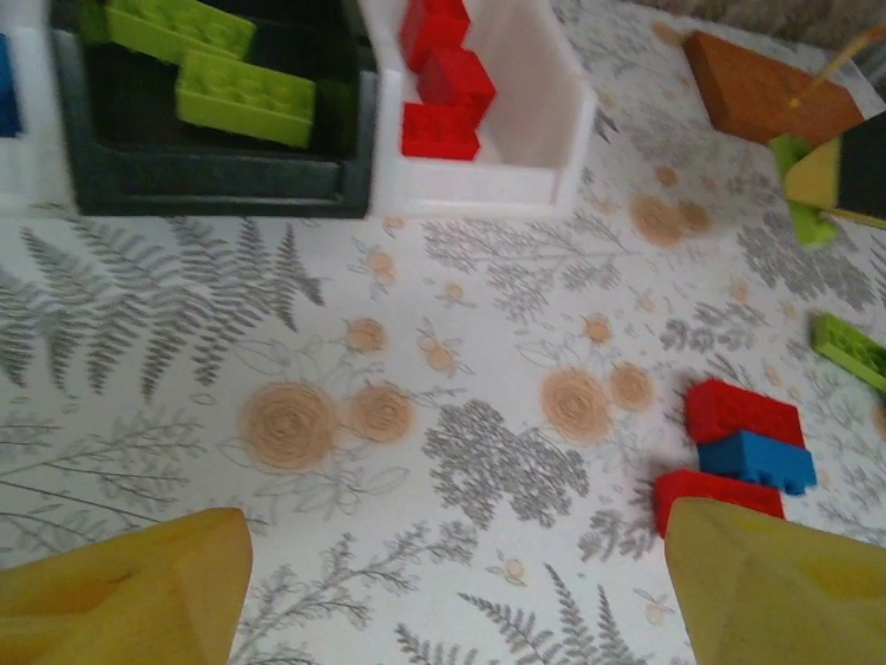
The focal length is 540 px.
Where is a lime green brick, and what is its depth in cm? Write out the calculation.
Pixel: (229, 96)
Edges: (238, 134), (253, 66)
Apparent size = sqrt((253 - 238)**2 + (134 - 66)**2) = 70 px
Real size ~ 3.7 cm
Distance from the camera = focal length * real size / apparent size = 540 * 3.7 / 70 = 28.5 cm
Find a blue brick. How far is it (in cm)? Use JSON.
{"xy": [745, 456], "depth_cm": 27.1}
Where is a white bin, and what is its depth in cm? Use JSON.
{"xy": [523, 173], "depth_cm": 28.8}
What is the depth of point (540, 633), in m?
0.227
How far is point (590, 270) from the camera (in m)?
0.338
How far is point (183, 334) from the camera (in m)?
0.232
